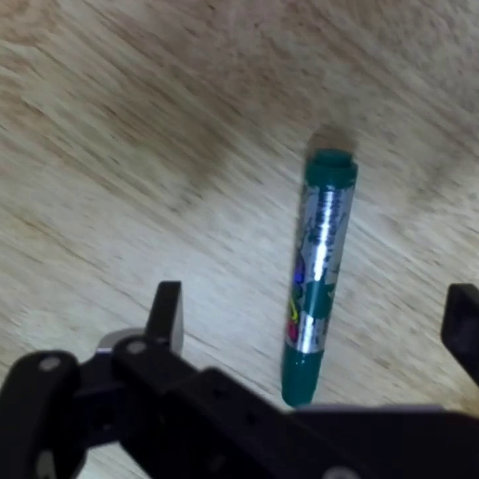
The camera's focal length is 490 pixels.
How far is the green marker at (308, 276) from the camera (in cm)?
19.8
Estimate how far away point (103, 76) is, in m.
0.190
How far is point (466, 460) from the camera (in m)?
0.084
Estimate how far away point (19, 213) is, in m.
0.212
